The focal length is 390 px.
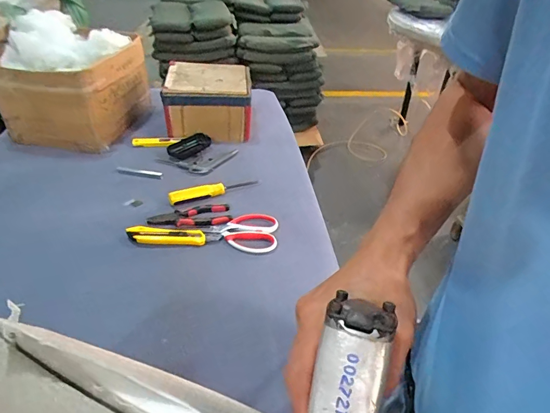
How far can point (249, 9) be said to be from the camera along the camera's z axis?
7.482ft

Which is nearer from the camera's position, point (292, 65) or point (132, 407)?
point (132, 407)

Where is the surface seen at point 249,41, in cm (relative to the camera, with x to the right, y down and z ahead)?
(-13.4, -87.7, 209.2)

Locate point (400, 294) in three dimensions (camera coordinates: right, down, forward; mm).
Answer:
(91, 63, 284)

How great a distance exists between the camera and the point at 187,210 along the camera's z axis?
0.777m

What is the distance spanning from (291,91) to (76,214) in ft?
5.687

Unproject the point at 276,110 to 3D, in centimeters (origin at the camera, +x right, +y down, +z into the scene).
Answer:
(0.5, -28.8, 117.4)

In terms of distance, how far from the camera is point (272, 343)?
1.858 feet

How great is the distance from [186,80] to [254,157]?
268mm

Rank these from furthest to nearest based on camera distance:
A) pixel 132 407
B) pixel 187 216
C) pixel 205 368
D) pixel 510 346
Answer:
1. pixel 187 216
2. pixel 205 368
3. pixel 132 407
4. pixel 510 346

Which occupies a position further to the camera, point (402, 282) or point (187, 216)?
point (187, 216)

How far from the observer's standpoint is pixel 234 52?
212.2cm

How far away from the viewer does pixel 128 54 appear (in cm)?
94.8

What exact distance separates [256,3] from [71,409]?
2.504 metres

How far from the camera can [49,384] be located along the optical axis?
0.296 meters

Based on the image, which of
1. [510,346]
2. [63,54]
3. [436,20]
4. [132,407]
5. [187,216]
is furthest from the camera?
[436,20]

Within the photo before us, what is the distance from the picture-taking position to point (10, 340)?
1.062 ft

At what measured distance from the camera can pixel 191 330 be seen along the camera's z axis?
0.570m

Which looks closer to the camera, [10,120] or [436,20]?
[10,120]

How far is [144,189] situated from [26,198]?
224 mm

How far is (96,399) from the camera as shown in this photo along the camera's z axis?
0.958 ft

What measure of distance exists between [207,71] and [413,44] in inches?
68.75

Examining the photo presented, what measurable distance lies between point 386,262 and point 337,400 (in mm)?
111
